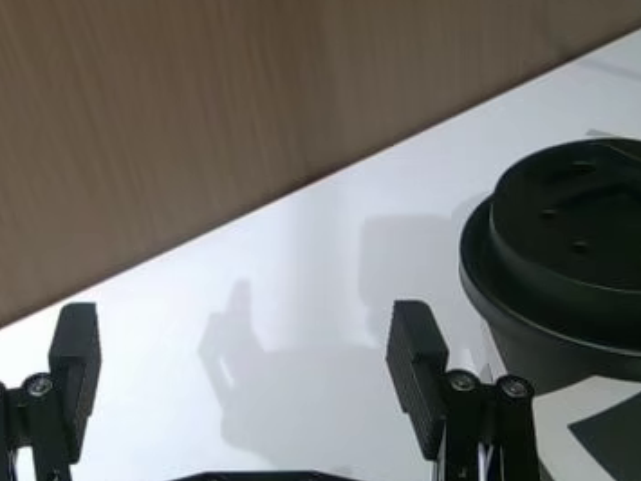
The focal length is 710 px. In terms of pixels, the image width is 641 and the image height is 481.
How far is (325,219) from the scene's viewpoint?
42.5 centimetres

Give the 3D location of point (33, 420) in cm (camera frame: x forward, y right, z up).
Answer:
(14.7, -6.1, -3.8)

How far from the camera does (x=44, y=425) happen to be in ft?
0.481

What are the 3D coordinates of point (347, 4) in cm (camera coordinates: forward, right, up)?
(41.7, 1.6, 14.0)

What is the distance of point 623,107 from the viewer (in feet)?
1.598

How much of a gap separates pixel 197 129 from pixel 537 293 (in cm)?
24.6

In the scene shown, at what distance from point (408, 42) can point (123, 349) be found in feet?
0.854

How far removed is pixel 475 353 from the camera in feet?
1.095

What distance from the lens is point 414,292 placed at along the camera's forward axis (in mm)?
367

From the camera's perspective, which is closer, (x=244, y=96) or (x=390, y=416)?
(x=390, y=416)

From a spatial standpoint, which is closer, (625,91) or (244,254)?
(244,254)

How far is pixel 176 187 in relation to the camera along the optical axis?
1.330ft

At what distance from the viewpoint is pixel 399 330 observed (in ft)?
0.585

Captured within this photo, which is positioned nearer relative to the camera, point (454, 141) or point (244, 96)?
point (244, 96)

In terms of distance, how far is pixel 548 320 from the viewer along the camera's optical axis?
0.196 meters

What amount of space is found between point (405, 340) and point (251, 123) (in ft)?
0.873

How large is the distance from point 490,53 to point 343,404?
11.58 inches

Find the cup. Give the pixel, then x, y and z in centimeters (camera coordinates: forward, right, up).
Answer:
(627, 320), at (19.1, 7.5, -1.9)
